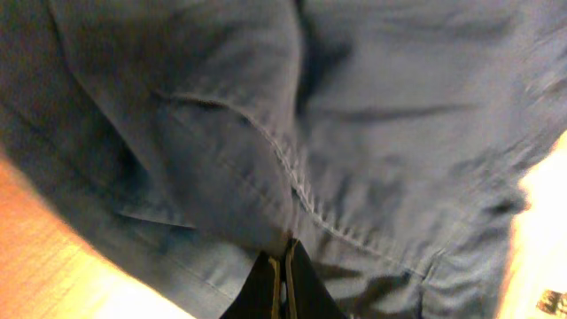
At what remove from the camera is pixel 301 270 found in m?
0.071

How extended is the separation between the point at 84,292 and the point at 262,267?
0.095 meters

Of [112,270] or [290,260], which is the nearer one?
[290,260]

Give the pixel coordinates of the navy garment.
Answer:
[372,133]

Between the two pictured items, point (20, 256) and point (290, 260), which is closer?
point (290, 260)

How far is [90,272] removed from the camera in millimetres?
120

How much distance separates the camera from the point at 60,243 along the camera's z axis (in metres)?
0.116

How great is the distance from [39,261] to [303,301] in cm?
11.6

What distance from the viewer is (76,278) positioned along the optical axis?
11.8 cm

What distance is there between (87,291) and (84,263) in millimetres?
12

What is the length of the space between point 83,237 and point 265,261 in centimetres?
8.9

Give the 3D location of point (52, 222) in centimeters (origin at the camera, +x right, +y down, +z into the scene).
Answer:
(-9.2, 2.6, 11.5)

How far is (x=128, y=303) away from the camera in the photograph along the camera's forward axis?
4.91 inches

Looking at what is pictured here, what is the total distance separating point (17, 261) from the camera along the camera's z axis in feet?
0.365

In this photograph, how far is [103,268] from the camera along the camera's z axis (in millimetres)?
122

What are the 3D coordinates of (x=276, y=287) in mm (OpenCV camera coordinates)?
(-1, 30, 67)

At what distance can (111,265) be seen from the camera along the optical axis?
4.83 inches
